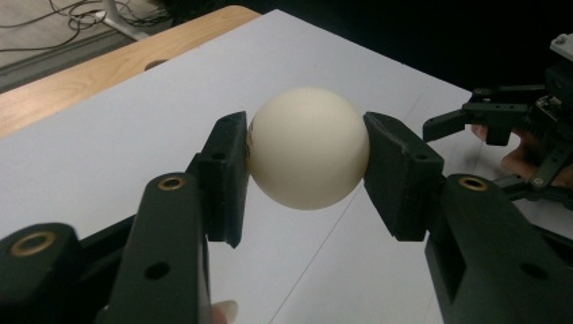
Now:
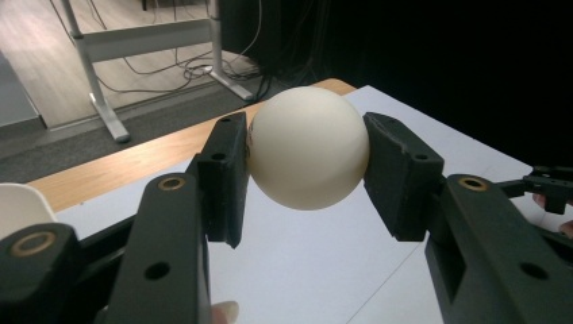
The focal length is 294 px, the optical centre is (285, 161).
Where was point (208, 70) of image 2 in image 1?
[101, 17]
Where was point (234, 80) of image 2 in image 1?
[137, 27]
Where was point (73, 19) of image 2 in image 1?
out of view
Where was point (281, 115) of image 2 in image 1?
moved
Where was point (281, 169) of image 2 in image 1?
moved
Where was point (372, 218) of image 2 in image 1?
hidden
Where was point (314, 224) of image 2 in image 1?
hidden
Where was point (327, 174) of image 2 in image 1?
moved
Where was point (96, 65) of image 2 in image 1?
out of view
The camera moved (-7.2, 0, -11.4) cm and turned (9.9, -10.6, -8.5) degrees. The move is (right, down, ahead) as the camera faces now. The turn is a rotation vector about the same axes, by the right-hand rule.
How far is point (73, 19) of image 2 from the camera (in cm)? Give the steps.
In image 1: out of view, so can't triangulate
Depth ≈ 136.6 cm
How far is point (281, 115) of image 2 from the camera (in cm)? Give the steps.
In image 1: it moved, so can't triangulate
Depth ≈ 10.4 cm
